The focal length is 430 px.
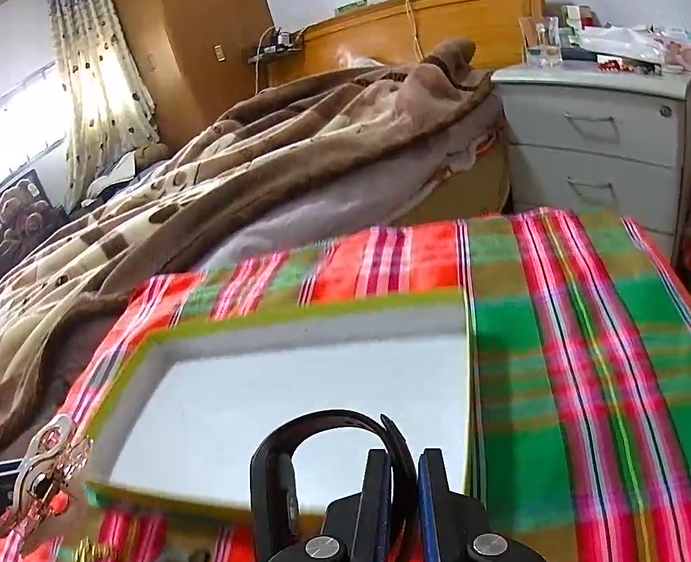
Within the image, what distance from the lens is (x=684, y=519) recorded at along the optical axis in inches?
4.98

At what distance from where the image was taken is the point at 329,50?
1649mm

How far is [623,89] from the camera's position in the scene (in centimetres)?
59.9

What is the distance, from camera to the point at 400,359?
27.6 centimetres

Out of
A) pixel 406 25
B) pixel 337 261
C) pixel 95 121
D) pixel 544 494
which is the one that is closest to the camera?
pixel 544 494

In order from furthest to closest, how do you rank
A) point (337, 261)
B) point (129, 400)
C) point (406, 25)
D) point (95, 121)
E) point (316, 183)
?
point (95, 121)
point (406, 25)
point (316, 183)
point (337, 261)
point (129, 400)

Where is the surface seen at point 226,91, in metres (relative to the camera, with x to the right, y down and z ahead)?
(-0.609, -0.959, 1.929)

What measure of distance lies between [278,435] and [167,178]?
3.873ft

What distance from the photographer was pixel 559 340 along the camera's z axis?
24.6 centimetres

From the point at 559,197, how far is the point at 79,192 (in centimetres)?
241.1

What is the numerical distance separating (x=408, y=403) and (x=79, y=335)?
1.746 ft

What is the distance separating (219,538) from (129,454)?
12.7cm

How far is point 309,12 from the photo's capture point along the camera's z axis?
173.8 cm

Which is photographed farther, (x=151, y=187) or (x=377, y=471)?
(x=151, y=187)

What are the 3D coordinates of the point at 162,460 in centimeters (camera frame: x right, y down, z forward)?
(-13.4, 12.0, 26.4)

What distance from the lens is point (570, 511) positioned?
156 millimetres

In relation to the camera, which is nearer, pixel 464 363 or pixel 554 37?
pixel 464 363

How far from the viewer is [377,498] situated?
0.088 metres

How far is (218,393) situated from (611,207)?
807 mm

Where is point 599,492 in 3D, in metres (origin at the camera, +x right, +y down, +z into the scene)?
(0.120, 0.097, 0.157)

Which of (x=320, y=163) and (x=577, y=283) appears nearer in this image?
(x=577, y=283)

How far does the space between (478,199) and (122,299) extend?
0.718m

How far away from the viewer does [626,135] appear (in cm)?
64.4
